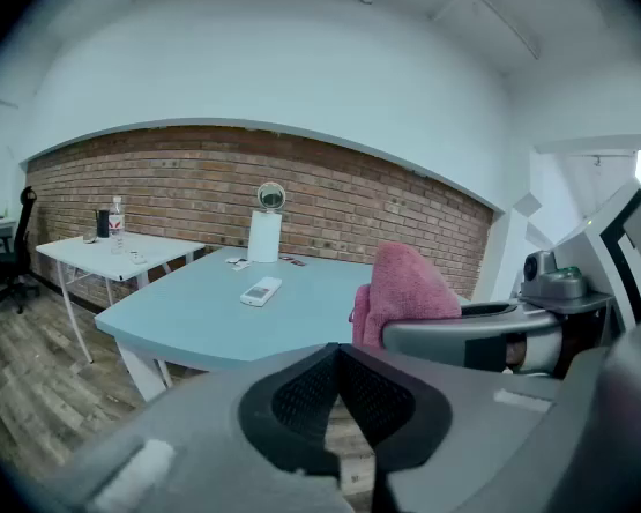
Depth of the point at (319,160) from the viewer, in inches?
Somewhere near 36.5 inches.
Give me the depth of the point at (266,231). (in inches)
Maybe 28.5 inches.
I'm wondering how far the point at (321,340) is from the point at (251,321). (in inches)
That's roughly 5.7 inches.
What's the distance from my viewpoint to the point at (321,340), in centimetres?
Roughly 30.3 centimetres.
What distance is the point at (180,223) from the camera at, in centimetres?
89.1 centimetres, roughly.
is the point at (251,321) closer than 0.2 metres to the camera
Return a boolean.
false
